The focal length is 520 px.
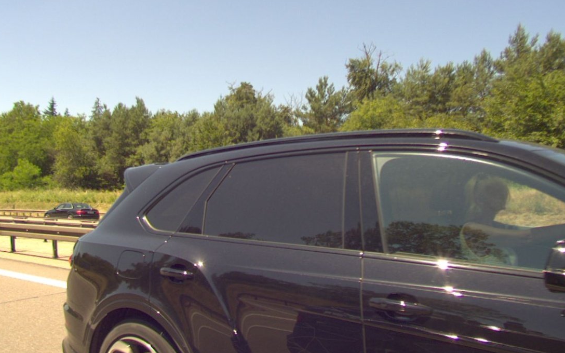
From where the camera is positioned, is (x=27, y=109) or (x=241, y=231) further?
(x=27, y=109)

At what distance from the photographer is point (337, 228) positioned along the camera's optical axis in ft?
11.2

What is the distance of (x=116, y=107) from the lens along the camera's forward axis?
76.2m

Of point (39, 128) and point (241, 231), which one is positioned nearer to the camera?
point (241, 231)

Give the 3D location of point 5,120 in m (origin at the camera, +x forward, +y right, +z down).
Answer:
(73.61, -41.43, -8.21)

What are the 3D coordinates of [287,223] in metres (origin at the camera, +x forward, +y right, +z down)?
(3.89, 0.03, 0.34)

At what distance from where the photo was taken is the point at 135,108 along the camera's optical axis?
7452 centimetres

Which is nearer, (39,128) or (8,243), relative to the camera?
(8,243)

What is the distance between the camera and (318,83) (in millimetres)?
54596

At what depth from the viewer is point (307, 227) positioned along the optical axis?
3.49 meters

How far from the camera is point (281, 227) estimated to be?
3.24m

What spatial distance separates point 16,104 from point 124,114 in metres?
20.6

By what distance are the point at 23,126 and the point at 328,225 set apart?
256 feet

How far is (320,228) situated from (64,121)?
7770 cm

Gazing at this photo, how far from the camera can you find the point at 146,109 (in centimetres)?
6763

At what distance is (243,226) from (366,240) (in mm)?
776

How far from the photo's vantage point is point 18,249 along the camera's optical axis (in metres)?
12.8

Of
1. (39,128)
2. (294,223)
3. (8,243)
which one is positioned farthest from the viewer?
(39,128)

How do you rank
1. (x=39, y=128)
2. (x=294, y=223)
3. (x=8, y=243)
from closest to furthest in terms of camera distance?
(x=294, y=223), (x=8, y=243), (x=39, y=128)

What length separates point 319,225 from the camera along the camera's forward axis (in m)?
3.56

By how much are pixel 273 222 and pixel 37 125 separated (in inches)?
3044

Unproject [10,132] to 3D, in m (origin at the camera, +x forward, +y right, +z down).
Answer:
(74.19, -41.06, -6.51)

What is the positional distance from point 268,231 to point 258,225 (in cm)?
24
